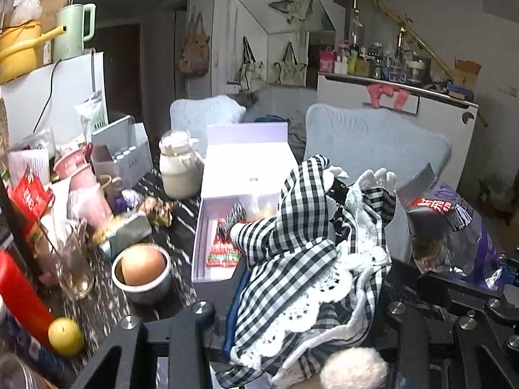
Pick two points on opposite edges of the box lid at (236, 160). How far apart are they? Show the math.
Real size ≈ 22.0 cm
Edges: (205, 162), (294, 157)
Apparent size = sqrt((294 - 205)^2 + (162 - 157)^2) = 89 px
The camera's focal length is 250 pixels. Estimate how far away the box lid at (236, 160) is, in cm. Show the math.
Depth = focal length * real size / apparent size = 250 * 22.0 / 89 = 61.8 cm
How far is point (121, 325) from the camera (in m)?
0.061
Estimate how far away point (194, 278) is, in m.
0.294
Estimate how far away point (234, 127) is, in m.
0.633
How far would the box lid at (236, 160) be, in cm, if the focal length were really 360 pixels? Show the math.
Depth = focal length * real size / apparent size = 360 * 22.0 / 89 = 89.0 cm
